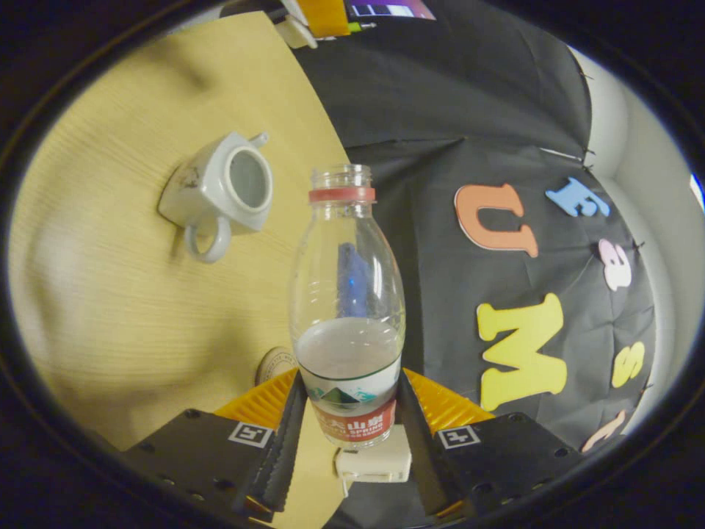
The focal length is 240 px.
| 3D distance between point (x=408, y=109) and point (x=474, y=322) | 833 mm |
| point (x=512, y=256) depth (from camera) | 602 mm |
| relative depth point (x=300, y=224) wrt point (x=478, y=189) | -355 mm |
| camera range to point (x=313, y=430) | 267 mm |
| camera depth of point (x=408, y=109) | 698 mm |
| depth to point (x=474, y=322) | 523 mm |
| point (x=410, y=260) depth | 649 mm |
